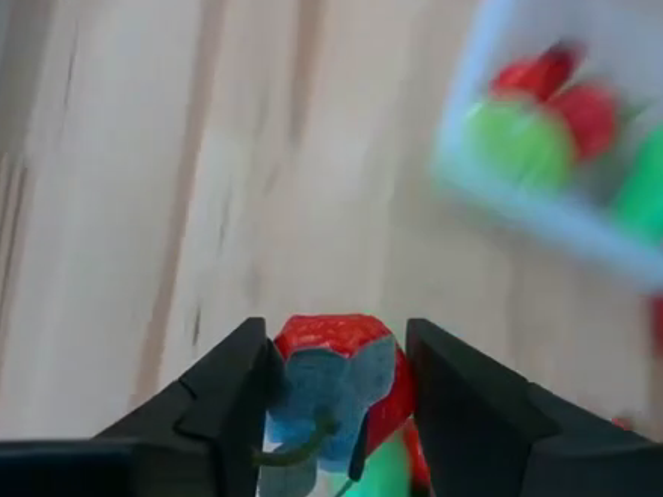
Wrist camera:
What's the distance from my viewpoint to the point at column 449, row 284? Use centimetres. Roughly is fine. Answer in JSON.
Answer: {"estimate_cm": 22}
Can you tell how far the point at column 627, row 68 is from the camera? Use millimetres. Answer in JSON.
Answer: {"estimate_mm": 254}
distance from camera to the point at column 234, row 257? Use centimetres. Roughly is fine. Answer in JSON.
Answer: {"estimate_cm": 20}
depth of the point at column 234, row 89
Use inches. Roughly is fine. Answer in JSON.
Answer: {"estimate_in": 8}
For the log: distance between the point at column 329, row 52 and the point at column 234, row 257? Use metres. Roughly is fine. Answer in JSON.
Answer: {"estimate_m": 0.10}
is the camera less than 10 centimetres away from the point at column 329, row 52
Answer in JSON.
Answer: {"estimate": false}
